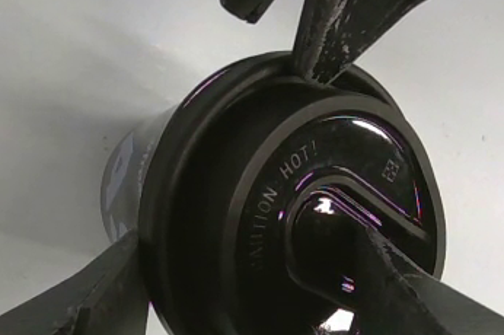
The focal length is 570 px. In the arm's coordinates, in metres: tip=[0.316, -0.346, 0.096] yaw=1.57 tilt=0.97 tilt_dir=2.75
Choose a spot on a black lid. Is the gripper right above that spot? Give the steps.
Black lid: at (290, 239)
Going straight down, the gripper lands at: (251, 245)
Gap right in the picture ≈ 0.001 m
Gap up in the picture ≈ 0.004 m
Picture right, in the arm's axes = (cos(yaw), sin(yaw)) = (cos(1.57), sin(1.57)) = (0.001, 1.000)
Picture up, in the arm's axes = (-sin(yaw), cos(yaw)) = (-1.000, 0.001)
Move = gap right · picture right + gap up · picture up = 0.001 · (0.001, 1.000) + 0.004 · (-1.000, 0.001) = (-0.004, 0.001) m
Goal = tip + move = (0.316, -0.346) + (-0.004, 0.001) = (0.312, -0.345) m
Length of the move = √((-0.004)² + 0.001²) = 0.004 m
Lined up (within 0.02 m)? 0.004 < 0.02, so yes
